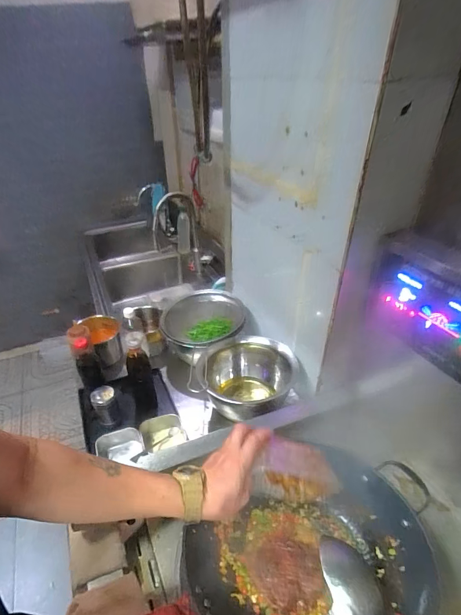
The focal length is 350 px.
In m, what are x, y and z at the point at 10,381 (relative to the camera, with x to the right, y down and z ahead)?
(-1.393, 0.467, 2.050)

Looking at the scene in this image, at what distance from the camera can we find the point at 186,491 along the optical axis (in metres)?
0.473

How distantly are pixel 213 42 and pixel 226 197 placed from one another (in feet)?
2.078

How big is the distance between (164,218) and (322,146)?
1.394 meters

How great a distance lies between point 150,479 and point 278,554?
30.1 cm

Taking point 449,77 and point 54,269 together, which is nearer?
point 449,77

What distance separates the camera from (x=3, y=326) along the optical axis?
2.151 metres

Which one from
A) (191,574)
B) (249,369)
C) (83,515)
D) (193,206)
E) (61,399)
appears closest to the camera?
(83,515)

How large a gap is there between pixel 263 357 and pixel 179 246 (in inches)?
46.44

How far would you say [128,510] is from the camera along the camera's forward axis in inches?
17.27

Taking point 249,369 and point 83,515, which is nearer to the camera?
point 83,515

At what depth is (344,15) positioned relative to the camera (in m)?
0.606

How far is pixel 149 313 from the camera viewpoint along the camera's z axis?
4.129 ft

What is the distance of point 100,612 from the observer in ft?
1.581

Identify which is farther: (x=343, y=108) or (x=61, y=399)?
(x=61, y=399)

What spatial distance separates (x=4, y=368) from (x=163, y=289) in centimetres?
123.8

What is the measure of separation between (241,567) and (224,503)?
0.604 ft

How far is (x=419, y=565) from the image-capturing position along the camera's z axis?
21.17 inches

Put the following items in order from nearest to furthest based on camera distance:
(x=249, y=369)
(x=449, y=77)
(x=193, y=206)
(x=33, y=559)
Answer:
(x=449, y=77) < (x=249, y=369) < (x=33, y=559) < (x=193, y=206)

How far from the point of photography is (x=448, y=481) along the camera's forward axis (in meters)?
0.727

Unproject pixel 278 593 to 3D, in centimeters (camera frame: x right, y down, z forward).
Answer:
(7.9, 47.6, 53.5)

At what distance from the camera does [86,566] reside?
54.8 cm

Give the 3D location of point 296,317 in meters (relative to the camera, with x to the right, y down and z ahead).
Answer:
(0.199, 0.039, 1.128)
